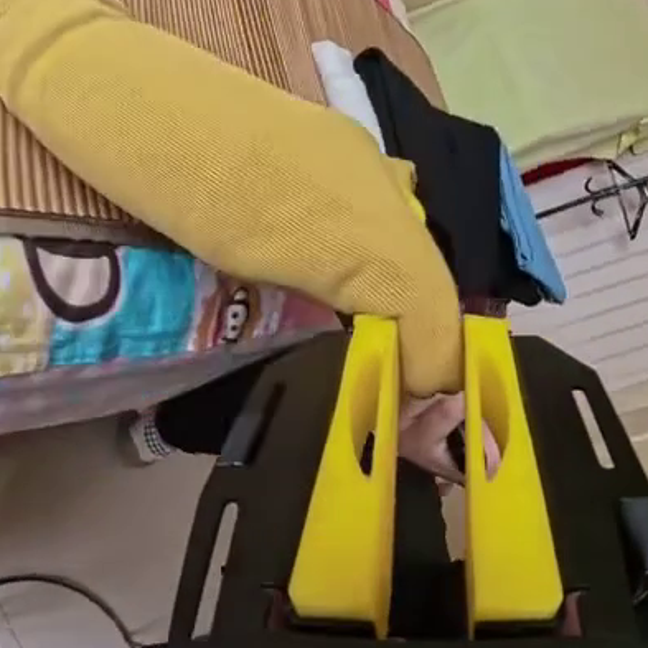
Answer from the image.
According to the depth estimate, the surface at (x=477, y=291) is 71.8 centimeters from the camera.
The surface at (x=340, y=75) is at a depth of 58.8 centimeters.
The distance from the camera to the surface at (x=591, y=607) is 5.3 centimeters.
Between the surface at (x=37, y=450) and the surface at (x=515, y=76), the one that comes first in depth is the surface at (x=37, y=450).
